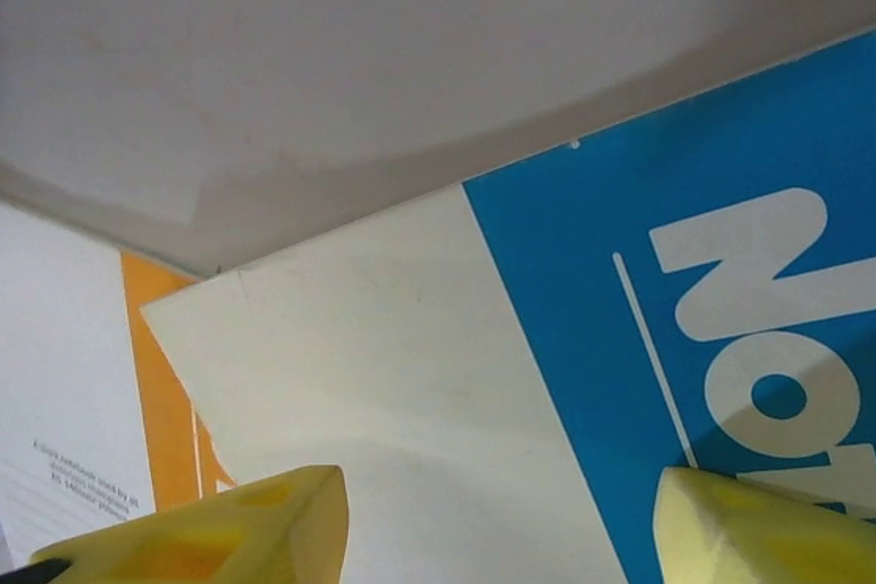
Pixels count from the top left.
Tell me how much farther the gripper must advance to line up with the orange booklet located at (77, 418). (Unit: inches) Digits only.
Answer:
2.2
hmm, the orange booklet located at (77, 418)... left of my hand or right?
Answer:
left
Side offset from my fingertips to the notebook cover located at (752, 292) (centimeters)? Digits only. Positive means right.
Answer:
+3.0
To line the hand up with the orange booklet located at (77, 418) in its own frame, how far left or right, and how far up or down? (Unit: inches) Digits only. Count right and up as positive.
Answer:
[-4.4, -1.2]
